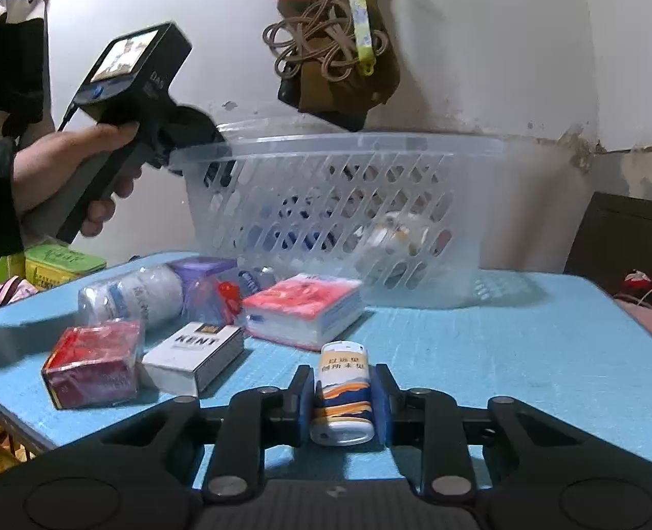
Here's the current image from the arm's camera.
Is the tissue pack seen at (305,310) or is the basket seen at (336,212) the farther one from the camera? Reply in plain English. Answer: Of the tissue pack seen at (305,310) and the basket seen at (336,212), the more remote from the camera is the basket.
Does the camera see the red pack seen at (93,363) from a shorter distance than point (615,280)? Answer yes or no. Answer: yes
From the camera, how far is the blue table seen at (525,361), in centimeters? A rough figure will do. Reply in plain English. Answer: Seen from the camera, the blue table seen at (525,361) lies at a depth of 19 centimeters.
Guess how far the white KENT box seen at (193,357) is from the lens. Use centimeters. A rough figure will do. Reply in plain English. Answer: The z-distance from the camera to the white KENT box seen at (193,357) is 18 centimeters.
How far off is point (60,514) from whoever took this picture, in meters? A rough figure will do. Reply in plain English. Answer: Relative to the camera, point (60,514) sits at a depth of 0.04 meters.
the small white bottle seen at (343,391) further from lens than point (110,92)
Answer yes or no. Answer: no
